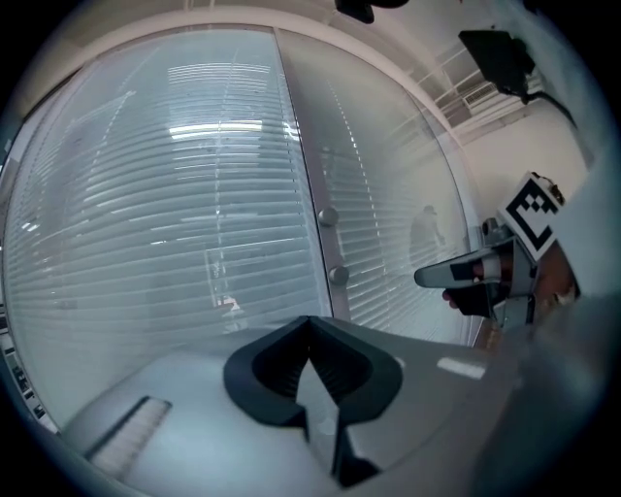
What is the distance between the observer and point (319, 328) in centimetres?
9.1

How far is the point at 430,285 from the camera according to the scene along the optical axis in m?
0.134
